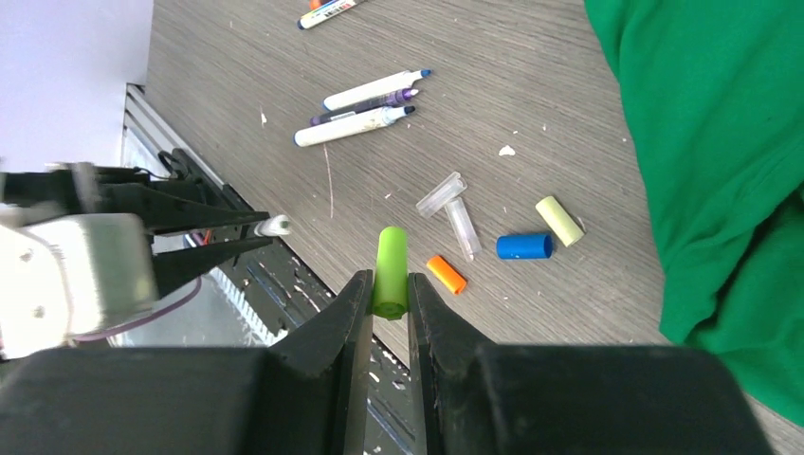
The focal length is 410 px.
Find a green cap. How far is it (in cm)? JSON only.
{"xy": [390, 270], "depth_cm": 14.2}
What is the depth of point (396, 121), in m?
0.32
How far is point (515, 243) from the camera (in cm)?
25.2
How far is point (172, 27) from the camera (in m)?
0.55
